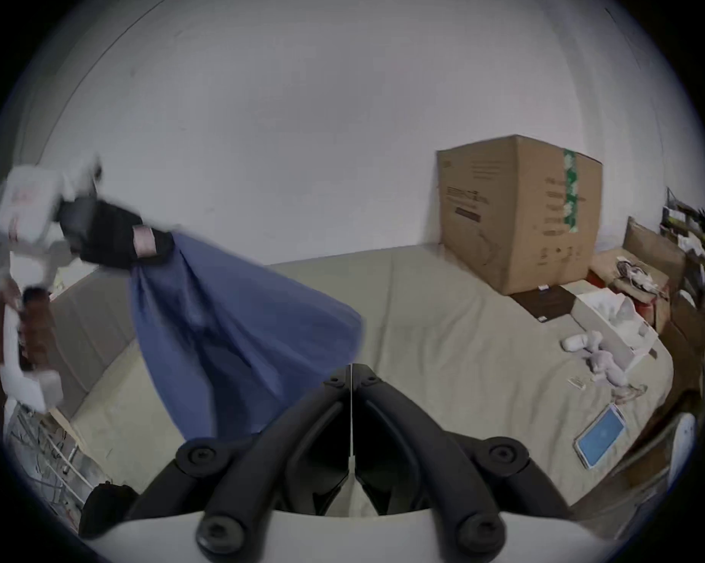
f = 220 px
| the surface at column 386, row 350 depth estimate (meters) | 0.478 |
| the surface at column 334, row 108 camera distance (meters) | 0.822 |
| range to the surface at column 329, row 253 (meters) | 1.159 |
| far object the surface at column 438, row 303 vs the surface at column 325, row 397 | surface at column 438, row 303 |
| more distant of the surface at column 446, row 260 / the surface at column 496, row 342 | surface at column 446, row 260 |
